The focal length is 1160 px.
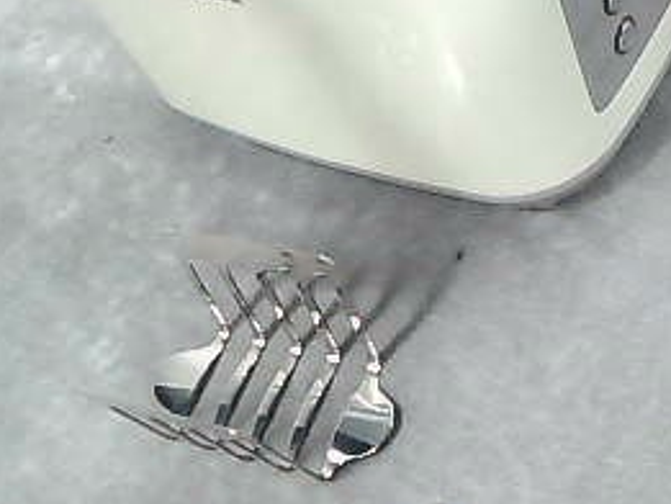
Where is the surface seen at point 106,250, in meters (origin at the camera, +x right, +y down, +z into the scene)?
(-0.108, 0.000, 0.560)

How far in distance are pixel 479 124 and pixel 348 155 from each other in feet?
0.29

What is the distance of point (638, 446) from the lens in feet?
1.32

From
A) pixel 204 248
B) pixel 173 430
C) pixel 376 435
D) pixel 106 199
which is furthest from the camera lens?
pixel 106 199

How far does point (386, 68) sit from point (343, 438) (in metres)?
0.14

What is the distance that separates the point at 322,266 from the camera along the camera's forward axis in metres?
0.50

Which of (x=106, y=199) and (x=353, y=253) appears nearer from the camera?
(x=353, y=253)

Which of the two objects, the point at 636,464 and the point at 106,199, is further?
the point at 106,199

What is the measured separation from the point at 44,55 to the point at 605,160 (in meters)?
0.35

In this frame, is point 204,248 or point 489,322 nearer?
point 489,322

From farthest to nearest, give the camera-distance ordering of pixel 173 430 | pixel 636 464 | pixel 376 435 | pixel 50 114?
1. pixel 50 114
2. pixel 173 430
3. pixel 376 435
4. pixel 636 464

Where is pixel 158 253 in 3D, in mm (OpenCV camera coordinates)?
(-82, 1, 546)

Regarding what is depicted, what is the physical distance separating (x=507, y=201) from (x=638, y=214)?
5.2 cm

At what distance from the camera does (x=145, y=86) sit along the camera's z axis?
2.017 ft

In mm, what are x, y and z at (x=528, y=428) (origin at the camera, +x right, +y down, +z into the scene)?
(72, 65, 424)

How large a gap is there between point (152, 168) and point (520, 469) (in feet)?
0.84

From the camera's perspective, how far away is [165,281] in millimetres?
534

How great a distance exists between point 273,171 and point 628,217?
0.565 ft

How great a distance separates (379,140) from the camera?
46.5cm

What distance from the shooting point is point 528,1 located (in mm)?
380

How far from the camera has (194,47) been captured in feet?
1.59

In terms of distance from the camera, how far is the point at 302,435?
0.46 metres

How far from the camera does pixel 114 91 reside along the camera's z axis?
62.2 cm
